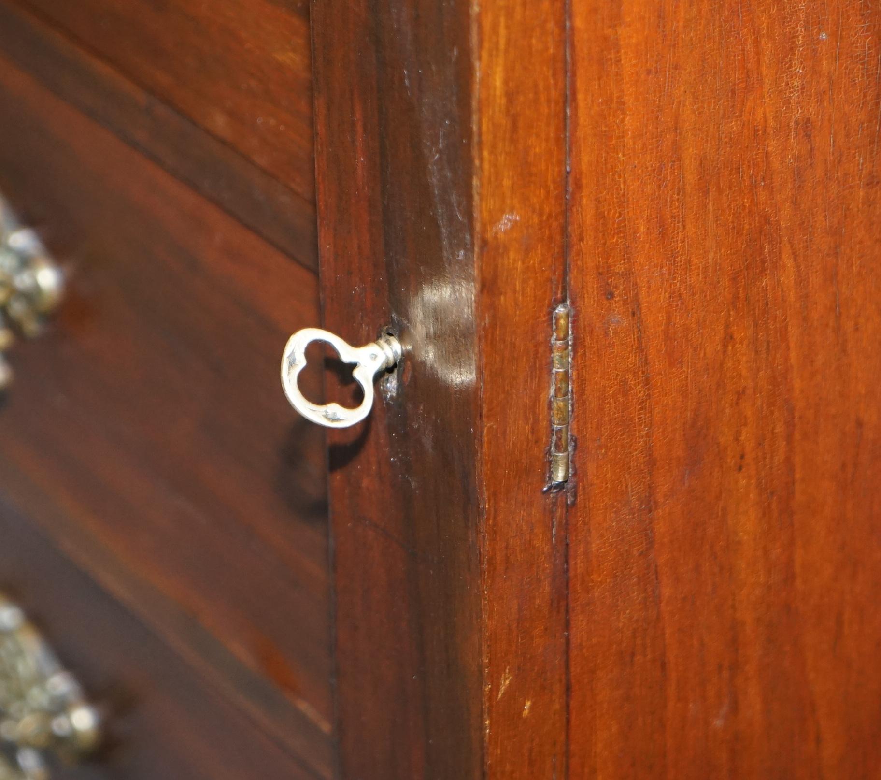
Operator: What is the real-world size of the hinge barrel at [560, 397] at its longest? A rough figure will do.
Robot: 5 centimetres
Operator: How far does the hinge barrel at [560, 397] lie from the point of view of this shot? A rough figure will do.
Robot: 46 centimetres
